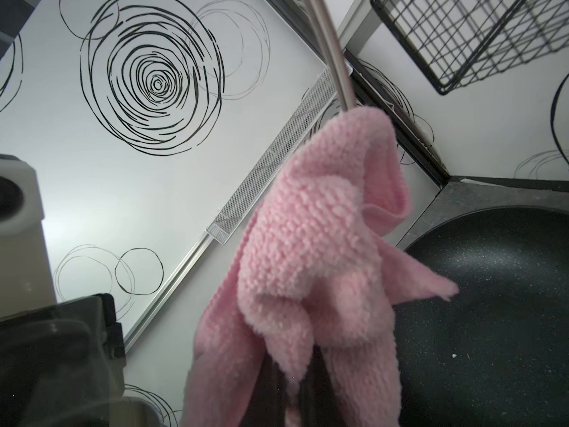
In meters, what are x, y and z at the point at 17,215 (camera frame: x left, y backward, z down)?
(0.129, -0.120, 0.001)

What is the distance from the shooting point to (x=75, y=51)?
540 mm

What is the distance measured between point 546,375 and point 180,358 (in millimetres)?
744

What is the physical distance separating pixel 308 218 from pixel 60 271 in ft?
2.592

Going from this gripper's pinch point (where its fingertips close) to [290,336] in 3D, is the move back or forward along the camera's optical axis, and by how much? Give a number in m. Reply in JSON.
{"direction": "back", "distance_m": 0.027}

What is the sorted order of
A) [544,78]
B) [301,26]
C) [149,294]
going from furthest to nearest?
[149,294], [301,26], [544,78]

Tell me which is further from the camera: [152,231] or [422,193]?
[422,193]

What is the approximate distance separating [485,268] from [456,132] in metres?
0.293

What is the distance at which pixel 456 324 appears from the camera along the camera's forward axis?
0.365 metres

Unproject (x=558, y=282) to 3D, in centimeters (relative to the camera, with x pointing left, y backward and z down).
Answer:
(-34.3, -28.5, 8.1)

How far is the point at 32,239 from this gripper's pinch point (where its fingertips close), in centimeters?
14.8

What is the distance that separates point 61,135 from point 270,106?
0.482m

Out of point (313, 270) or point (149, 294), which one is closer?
point (313, 270)

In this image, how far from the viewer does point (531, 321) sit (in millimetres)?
294

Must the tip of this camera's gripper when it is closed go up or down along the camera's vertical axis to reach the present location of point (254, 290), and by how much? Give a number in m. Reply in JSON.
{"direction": "up", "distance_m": 0.029}

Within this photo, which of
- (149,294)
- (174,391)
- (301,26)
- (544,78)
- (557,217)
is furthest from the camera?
(174,391)

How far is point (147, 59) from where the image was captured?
1.812 feet

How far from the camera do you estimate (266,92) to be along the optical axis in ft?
1.887

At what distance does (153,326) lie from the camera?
25.66 inches

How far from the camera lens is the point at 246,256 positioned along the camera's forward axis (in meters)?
0.076

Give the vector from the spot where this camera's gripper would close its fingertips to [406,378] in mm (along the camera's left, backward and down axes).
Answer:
(-180, -257, 181)

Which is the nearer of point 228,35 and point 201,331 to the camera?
point 201,331

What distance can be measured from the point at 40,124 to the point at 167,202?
30.8 centimetres

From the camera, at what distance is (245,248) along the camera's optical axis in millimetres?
78

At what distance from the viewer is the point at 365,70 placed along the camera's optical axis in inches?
22.29

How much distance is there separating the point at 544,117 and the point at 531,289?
24.2 centimetres

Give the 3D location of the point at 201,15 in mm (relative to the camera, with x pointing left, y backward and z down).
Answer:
(187, -543, -417)
